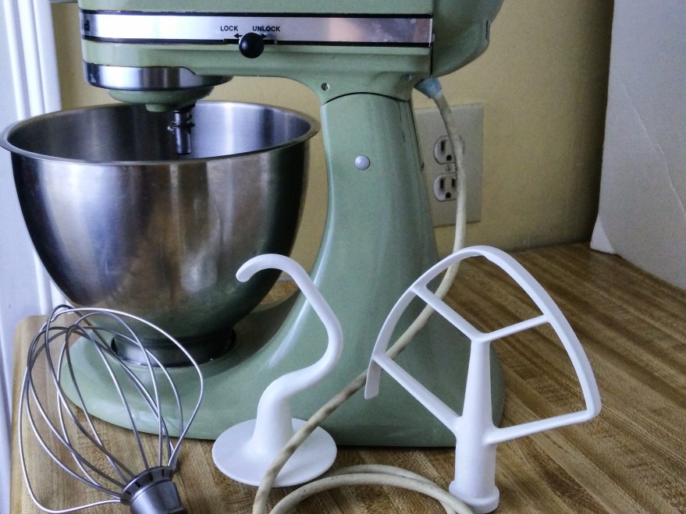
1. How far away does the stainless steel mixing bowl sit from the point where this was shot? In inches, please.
~33.1 inches
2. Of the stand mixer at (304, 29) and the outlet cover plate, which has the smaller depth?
the stand mixer
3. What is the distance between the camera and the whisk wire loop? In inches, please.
~35.1 inches
